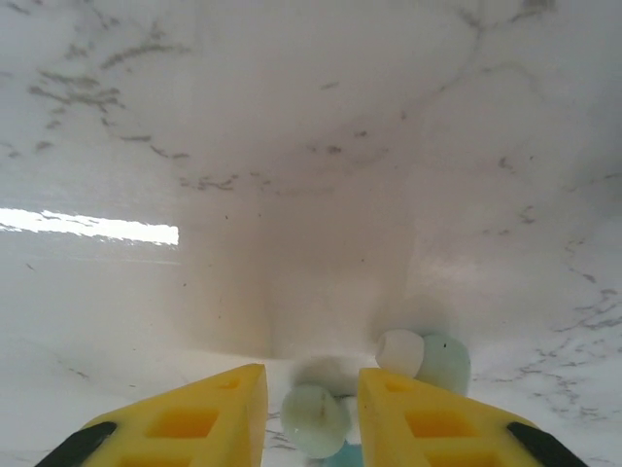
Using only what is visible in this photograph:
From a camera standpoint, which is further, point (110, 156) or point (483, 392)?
point (483, 392)

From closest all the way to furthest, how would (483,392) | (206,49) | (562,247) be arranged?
(206,49), (562,247), (483,392)

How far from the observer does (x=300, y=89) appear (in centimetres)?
6.8

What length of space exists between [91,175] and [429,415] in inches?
3.06

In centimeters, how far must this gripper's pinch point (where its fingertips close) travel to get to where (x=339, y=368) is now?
1.2

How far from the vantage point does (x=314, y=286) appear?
8.9 centimetres

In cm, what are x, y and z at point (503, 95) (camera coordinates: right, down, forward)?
(3.5, -2.6, 7.0)

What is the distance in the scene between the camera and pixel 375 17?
0.063m

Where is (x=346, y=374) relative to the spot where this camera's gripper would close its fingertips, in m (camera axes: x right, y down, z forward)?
(0.009, 0.002, 0.011)

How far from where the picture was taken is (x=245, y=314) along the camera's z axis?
92mm

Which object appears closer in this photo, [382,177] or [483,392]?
[382,177]

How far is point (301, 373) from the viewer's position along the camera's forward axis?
0.339 feet

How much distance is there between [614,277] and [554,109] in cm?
4.9

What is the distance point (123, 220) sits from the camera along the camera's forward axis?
0.257 feet

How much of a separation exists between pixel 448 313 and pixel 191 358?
0.217ft

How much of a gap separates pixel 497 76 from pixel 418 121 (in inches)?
0.61

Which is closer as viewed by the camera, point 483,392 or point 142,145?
point 142,145

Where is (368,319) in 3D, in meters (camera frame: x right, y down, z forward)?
(0.014, 0.021, 0.095)

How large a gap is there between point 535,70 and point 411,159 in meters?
0.026

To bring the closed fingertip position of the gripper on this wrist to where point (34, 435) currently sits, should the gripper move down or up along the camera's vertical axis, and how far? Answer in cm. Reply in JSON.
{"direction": "down", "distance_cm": 2.2}

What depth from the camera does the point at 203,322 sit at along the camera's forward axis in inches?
3.64

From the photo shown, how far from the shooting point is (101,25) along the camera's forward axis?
0.061 meters

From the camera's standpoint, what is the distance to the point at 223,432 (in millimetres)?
61

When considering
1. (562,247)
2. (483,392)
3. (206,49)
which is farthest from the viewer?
(483,392)

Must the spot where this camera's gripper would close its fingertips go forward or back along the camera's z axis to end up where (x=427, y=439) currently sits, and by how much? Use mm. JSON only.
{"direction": "back", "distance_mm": 34}

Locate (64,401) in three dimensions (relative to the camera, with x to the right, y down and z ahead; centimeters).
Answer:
(-6.7, 4.5, 10.4)

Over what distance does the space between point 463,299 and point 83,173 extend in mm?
88
